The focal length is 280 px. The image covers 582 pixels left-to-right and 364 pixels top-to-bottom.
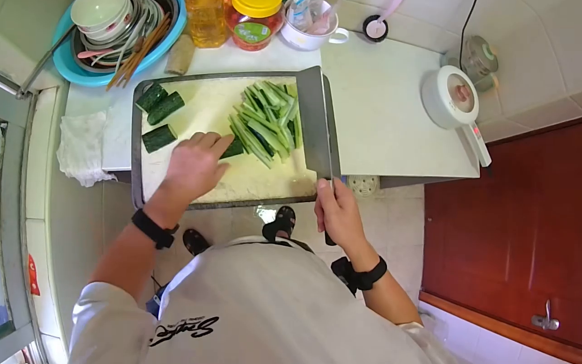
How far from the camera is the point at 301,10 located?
476mm

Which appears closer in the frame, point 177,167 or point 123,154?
point 177,167

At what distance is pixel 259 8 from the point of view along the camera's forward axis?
0.440 meters

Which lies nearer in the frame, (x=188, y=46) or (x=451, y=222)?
(x=188, y=46)

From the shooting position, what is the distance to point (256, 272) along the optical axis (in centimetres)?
36.8

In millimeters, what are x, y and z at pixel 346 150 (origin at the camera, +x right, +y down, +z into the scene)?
(158, -88, 778)

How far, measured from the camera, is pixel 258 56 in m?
0.571

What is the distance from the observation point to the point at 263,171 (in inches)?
21.64

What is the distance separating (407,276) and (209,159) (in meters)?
1.544

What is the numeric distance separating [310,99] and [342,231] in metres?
0.220

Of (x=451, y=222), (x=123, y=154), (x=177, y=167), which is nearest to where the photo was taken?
(x=177, y=167)

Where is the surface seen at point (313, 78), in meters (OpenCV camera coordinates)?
(0.038, -0.166, 0.429)

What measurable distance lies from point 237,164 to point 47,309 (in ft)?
1.921

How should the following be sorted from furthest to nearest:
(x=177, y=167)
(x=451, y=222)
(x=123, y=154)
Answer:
(x=451, y=222) > (x=123, y=154) > (x=177, y=167)

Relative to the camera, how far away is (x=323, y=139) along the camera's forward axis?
1.466 ft

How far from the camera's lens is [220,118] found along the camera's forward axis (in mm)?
545

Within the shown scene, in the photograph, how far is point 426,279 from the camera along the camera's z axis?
1.466m

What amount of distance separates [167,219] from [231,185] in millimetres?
171

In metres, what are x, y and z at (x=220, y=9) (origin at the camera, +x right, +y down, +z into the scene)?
(-0.127, -0.336, 0.455)

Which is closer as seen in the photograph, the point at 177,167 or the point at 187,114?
the point at 177,167

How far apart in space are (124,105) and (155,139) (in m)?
0.131

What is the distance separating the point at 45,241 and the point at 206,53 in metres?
0.567

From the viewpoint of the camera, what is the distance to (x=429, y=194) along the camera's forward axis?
163.0cm
